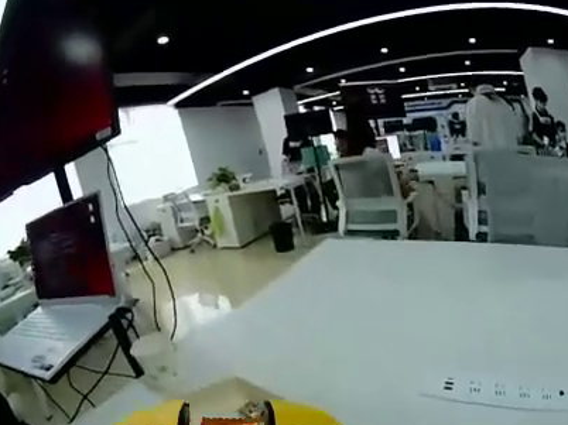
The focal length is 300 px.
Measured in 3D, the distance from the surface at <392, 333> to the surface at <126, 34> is 12 ft.
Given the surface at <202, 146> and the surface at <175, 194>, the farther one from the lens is the surface at <202, 146>.
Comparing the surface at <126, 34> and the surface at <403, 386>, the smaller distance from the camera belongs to the surface at <403, 386>.
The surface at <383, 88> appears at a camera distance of 8 ft.
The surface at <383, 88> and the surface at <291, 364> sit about 9 ft from each other.
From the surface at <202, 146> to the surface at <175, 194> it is 5 ft.
